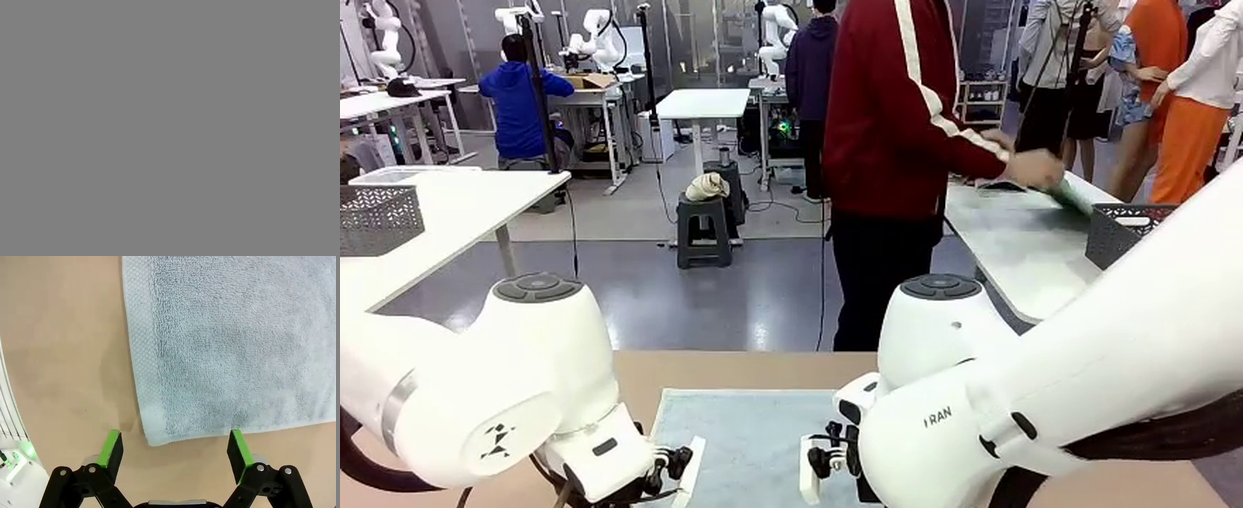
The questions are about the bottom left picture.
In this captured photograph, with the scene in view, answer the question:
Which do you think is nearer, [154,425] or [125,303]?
[125,303]

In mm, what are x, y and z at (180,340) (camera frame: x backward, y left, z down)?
(-128, -8, -31)

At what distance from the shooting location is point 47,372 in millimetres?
136

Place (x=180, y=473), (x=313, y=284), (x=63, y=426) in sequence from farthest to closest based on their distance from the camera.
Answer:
(x=180, y=473) → (x=63, y=426) → (x=313, y=284)

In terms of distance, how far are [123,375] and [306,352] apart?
0.501ft

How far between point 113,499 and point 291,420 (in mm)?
167

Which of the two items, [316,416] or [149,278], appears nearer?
[149,278]

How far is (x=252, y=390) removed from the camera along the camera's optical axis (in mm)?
144

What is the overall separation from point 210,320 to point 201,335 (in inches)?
0.50

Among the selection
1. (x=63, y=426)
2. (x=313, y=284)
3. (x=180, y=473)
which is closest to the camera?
(x=313, y=284)

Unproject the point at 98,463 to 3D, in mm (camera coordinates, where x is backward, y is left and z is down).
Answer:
(-97, 40, 44)

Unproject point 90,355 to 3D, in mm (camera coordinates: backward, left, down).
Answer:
(-132, 58, -22)

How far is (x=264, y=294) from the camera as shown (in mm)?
116

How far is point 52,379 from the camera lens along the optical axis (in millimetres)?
138

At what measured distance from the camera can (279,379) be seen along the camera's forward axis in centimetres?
14.1

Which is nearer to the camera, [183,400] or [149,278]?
[149,278]

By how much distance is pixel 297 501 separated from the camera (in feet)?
0.211

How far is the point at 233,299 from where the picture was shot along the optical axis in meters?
0.118

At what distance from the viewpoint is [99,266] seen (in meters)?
0.108

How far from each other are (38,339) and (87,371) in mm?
52

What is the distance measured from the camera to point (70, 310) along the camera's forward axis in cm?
11.9

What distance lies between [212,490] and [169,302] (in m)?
0.194

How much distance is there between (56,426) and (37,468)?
1.016 feet
